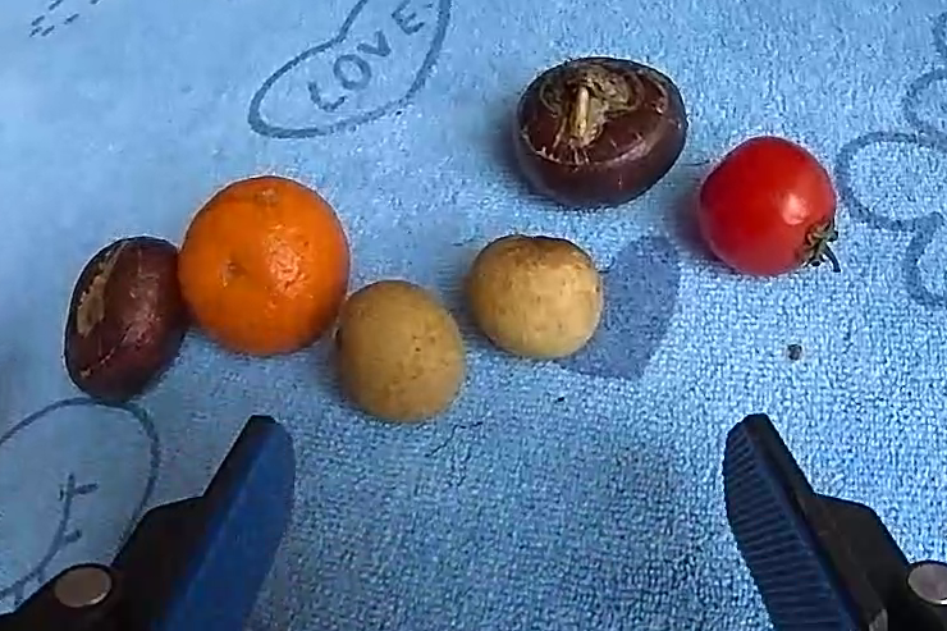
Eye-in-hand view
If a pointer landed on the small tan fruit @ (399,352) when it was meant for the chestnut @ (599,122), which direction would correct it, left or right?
Right.
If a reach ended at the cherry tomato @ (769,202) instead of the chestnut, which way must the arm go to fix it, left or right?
Left.
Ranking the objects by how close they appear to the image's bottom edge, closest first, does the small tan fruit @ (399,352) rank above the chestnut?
Yes.
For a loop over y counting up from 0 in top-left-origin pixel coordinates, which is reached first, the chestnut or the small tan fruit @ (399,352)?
The chestnut.
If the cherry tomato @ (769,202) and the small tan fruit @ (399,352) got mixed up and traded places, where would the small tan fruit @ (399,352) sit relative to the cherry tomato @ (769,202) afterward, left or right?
Right.
